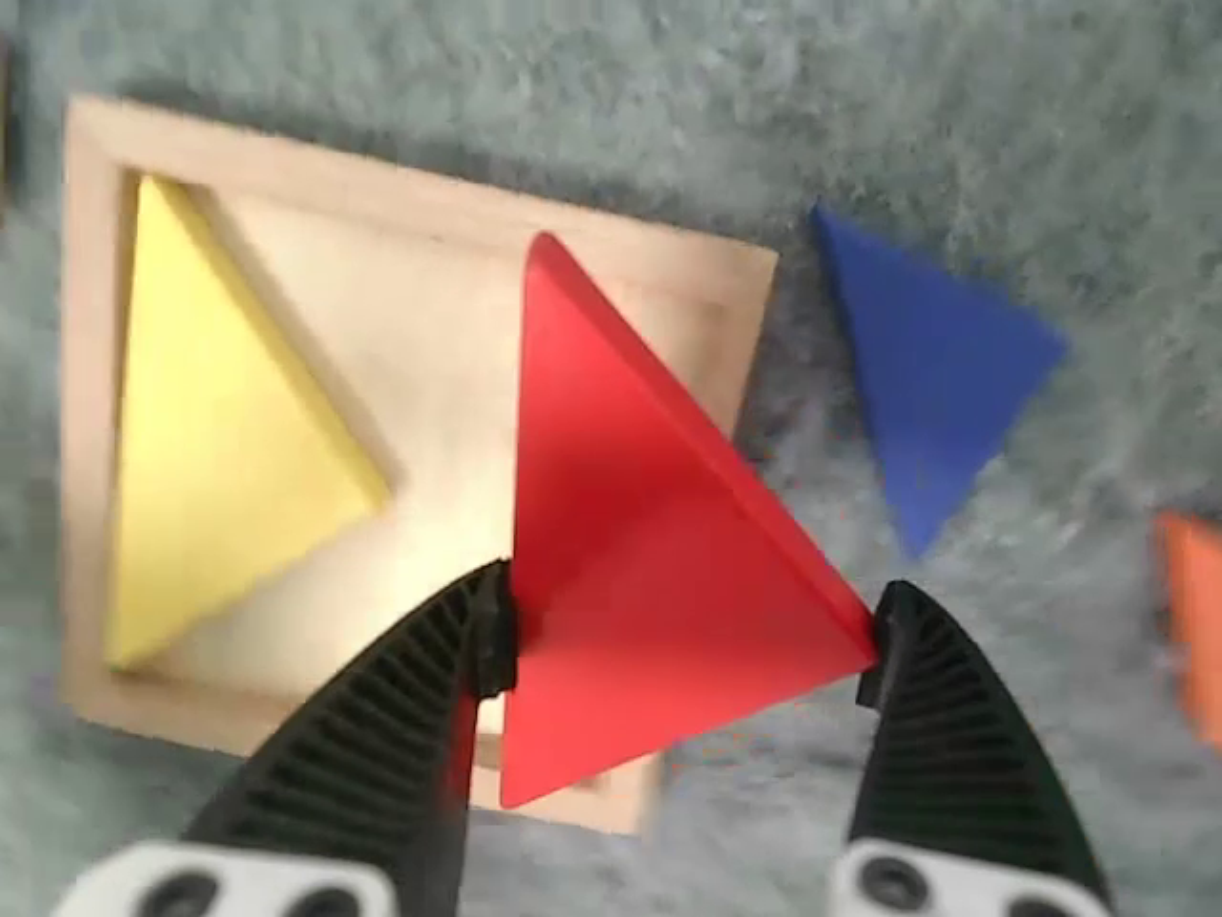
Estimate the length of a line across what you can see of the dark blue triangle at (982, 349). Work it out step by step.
Actual size: about 3.3 cm
Endpoints: (856, 384), (1053, 330)
Size in the image = sqrt((1053 - 856)^2 + (384 - 330)^2) = 204 px
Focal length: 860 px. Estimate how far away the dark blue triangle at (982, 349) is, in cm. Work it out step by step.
Depth = focal length * actual size / size in the image = 860 * 3.3 / 204 = 13.9 cm
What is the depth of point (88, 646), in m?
0.17
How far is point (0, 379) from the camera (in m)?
0.17
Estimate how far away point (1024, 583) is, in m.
0.17
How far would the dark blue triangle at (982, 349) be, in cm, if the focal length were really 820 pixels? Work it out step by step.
Depth = focal length * actual size / size in the image = 820 * 3.3 / 204 = 13.3 cm
